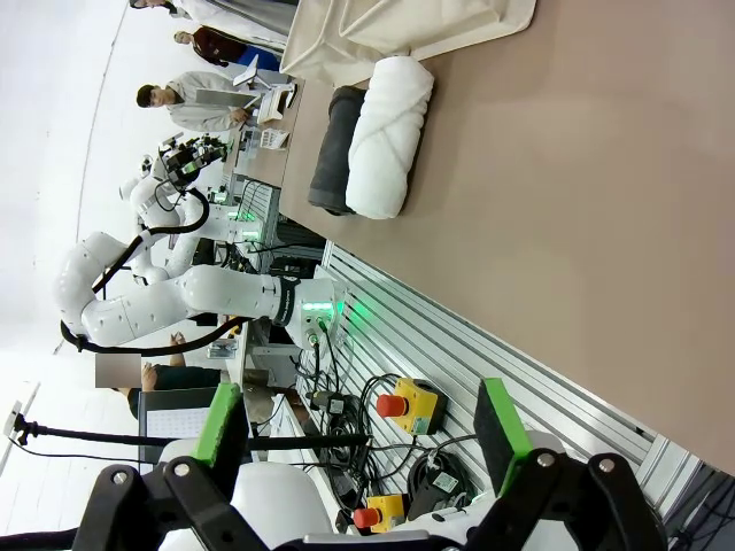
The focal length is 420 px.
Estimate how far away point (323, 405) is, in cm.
100.7
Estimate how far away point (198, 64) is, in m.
5.137
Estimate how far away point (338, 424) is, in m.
0.967
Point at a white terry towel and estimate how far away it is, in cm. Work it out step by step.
Position in the image: (386, 137)
Edges: (355, 129), (417, 144)
Span in the image = √((417 − 355)² + (144 − 129)²) = 64 px
True span ≈ 8.3 cm
Depth = focal length × true span ÷ span in the image = 420 × 8.3 ÷ 64 = 54.5 cm
